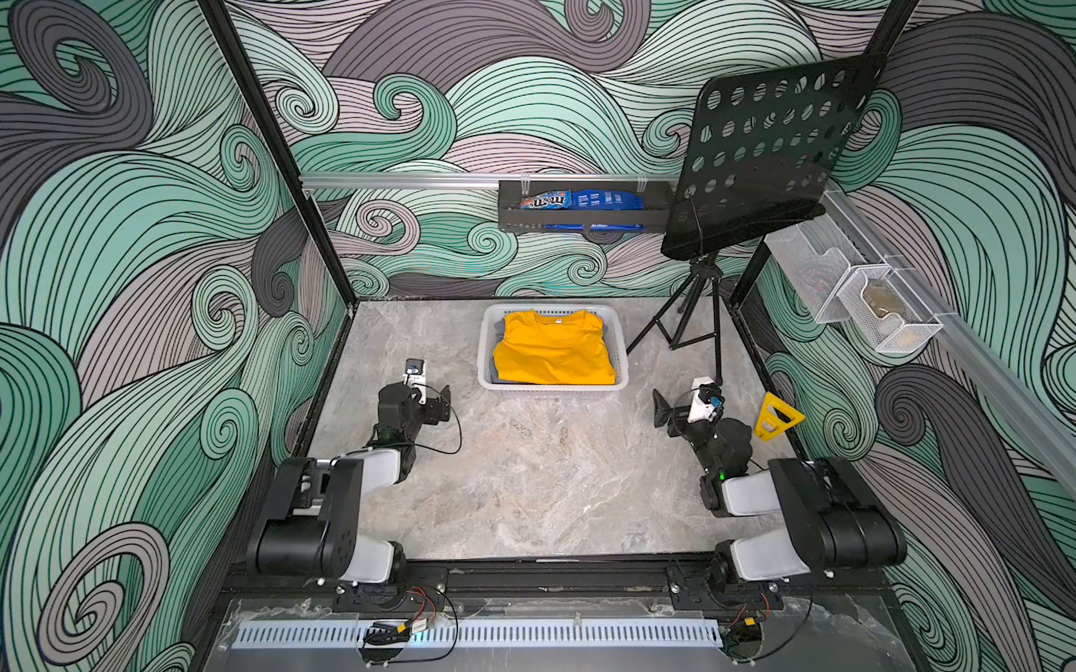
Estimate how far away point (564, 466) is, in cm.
90.5
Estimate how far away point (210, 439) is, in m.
0.724
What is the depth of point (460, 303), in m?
1.234
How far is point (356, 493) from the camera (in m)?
0.479
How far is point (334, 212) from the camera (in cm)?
105.5
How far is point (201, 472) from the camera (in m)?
0.705
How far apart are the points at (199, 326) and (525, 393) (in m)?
0.637
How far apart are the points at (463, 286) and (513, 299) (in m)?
0.156
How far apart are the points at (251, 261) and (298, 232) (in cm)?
20.1
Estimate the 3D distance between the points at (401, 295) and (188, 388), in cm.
64.9
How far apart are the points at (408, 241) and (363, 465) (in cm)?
76.3
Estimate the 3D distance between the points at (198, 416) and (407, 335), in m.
0.517
